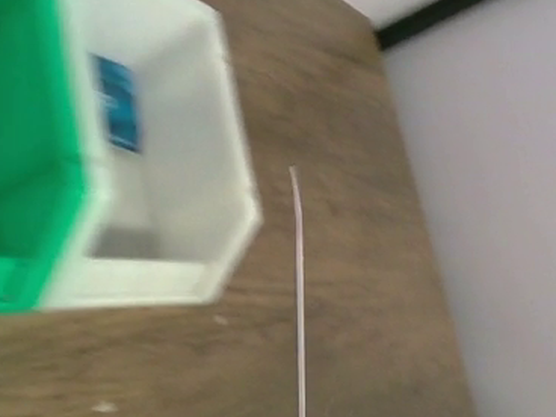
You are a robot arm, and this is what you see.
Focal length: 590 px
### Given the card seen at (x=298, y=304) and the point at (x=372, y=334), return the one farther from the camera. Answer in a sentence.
The point at (x=372, y=334) is the farther one.

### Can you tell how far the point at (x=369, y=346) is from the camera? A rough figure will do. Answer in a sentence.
The point at (x=369, y=346) sits about 0.58 m away.

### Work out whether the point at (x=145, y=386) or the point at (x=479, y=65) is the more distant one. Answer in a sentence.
The point at (x=479, y=65), it's more distant.

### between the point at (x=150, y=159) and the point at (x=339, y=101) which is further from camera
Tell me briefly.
the point at (x=339, y=101)

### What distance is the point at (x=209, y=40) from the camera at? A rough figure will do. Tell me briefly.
Around 0.38 m.

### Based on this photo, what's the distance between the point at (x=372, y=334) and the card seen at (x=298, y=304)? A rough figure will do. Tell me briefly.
0.14 m or so.

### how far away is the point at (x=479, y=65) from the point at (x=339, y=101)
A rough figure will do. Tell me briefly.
Close to 0.27 m.

